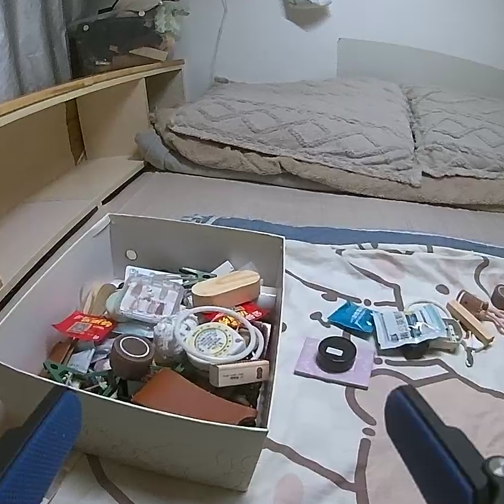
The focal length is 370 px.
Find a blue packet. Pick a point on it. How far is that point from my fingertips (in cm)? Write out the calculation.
Where the fingertips would meet: at (229, 381), depth ≈ 13.1 cm
Blue packet: at (352, 317), depth ≈ 48.5 cm
Forward = object depth - fingertip depth = 48.5 - 13.1 = 35.4 cm
Right of the fingertips ≈ 17.0 cm
Down from the fingertips ≈ 0.9 cm
Distance = √(forward² + right² + down²) = √(35.4² + 17.0² + 0.9²) = 39.3 cm
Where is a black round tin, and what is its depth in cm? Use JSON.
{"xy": [336, 354], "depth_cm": 42.5}
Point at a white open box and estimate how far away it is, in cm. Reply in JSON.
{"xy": [139, 431], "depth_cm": 26.8}
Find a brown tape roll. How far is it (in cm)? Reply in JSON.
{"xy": [503, 297], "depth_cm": 47.8}
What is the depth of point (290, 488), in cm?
30.1
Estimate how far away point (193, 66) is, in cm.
116.7
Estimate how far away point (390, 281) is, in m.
0.563
